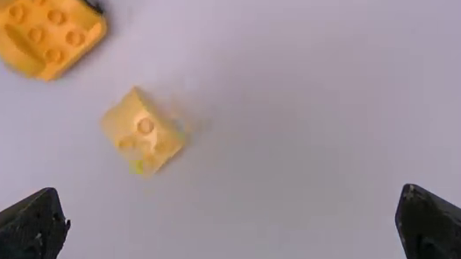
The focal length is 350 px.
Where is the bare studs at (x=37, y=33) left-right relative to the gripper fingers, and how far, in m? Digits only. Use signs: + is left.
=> +0.110
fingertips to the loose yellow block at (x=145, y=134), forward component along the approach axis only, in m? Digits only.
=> 0.095
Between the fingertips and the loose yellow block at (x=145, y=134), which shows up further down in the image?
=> the fingertips
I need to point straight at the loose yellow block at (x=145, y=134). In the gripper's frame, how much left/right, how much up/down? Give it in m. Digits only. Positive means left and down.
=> +0.049, +0.042
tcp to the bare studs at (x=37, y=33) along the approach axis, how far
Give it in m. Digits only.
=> 0.116
